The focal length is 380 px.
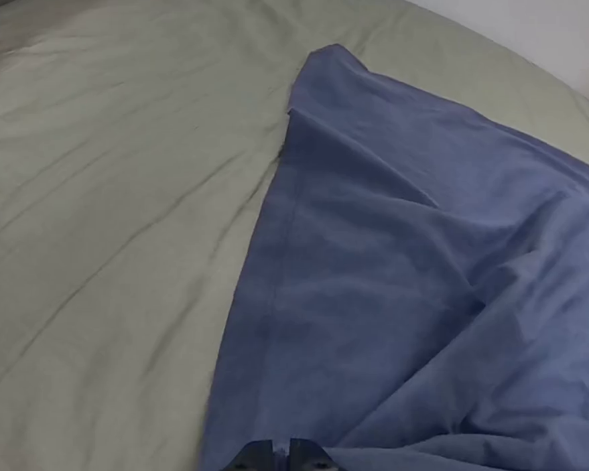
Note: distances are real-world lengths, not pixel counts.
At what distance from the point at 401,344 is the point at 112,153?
8.28 inches

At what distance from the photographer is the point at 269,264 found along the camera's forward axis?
0.20 metres

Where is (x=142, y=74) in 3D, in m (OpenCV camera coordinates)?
(-0.132, -0.147, 0.306)

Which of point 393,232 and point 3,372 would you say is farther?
point 393,232

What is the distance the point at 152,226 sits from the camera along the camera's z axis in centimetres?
19.7

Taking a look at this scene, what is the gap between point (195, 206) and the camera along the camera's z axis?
214mm

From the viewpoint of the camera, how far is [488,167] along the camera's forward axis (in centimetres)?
33.7

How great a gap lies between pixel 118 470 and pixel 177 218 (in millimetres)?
132

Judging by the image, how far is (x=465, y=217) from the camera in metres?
0.27

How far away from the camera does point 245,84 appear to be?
326 millimetres

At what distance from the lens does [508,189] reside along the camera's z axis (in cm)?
32.2

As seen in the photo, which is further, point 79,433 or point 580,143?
point 580,143

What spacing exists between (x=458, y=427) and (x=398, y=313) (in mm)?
67

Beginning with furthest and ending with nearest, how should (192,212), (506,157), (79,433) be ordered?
(506,157), (192,212), (79,433)

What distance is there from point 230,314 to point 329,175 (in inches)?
4.96

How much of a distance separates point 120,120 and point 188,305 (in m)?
0.16

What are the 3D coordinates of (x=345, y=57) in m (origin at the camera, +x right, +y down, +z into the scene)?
(0.057, -0.198, 0.396)

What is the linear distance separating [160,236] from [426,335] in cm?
15.1

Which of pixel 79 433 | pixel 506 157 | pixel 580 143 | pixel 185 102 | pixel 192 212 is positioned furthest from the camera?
pixel 580 143

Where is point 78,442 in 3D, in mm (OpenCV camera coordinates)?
(-85, 78, 117)

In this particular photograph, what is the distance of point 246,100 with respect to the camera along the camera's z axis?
30.6 centimetres

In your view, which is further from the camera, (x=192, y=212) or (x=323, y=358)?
(x=192, y=212)

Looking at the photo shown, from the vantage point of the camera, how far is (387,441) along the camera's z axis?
0.473 feet
